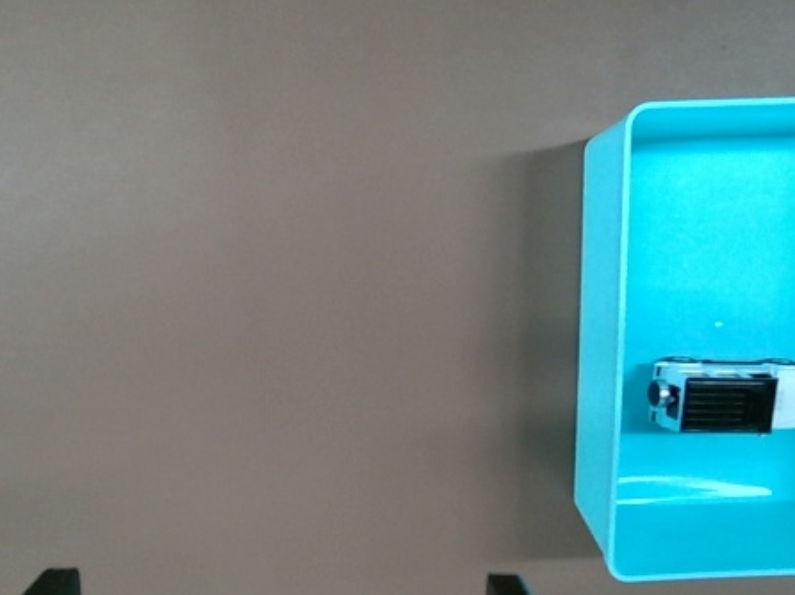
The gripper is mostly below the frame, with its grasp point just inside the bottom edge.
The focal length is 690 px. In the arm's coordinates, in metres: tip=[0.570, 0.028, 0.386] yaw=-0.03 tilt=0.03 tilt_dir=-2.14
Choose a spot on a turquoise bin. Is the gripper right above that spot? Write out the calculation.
Turquoise bin: at (744, 218)
Spot straight below the gripper: (322, 354)
Error right in the picture ≈ 0.292 m
Error up in the picture ≈ 0.094 m
Picture right, in the arm's axes = (cos(yaw), sin(yaw)) = (cos(-0.03), sin(-0.03)) = (1.000, -0.030)
Picture up, in the arm's axes = (-sin(yaw), cos(yaw)) = (0.030, 1.000)
Move = error right × picture right + error up × picture up = 0.292 × (1.000, -0.030) + 0.094 × (0.030, 1.000) = (0.295, 0.085) m
New position = tip + move = (0.570, 0.028) + (0.295, 0.085) = (0.865, 0.113) m
Length of the move = √(0.295² + 0.085²) = 0.307 m
Lined up (within 0.02 m)? 0.307 ≥ 0.02, so no
